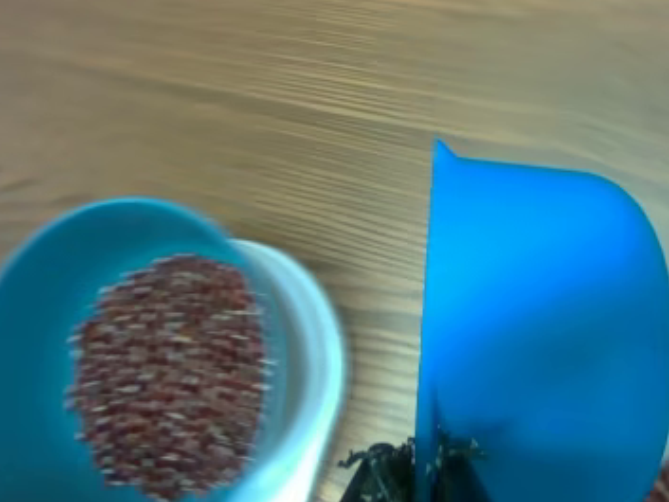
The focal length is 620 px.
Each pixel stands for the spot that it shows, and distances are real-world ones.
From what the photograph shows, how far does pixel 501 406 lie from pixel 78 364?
318mm

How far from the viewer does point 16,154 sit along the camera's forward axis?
0.484 meters

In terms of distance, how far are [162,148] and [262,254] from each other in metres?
0.127

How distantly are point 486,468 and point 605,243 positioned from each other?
1.77 inches

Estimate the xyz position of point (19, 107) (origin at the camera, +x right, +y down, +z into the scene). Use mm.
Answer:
(-227, -106, 491)

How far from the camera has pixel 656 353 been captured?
100mm

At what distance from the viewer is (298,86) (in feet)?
1.356

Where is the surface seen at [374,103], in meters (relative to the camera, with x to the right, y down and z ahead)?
(0.026, -0.094, 0.391)

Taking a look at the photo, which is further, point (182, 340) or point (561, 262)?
point (182, 340)

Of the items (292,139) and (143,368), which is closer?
(143,368)

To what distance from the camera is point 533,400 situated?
9.8 centimetres

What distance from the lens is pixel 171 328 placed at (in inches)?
13.56

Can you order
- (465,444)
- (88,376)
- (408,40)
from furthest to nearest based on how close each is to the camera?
(408,40), (88,376), (465,444)

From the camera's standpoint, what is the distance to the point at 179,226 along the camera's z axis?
325mm

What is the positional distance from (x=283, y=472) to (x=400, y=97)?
23.2 cm

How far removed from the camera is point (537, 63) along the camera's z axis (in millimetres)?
359

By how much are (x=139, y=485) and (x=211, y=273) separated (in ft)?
0.385

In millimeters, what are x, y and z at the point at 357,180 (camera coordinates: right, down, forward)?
(16, -43, 385)

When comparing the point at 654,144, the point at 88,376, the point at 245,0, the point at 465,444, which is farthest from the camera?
the point at 245,0

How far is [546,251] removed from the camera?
0.104m

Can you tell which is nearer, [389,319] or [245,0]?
[389,319]

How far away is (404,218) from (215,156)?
13.9 centimetres

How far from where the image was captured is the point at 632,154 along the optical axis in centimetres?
32.9
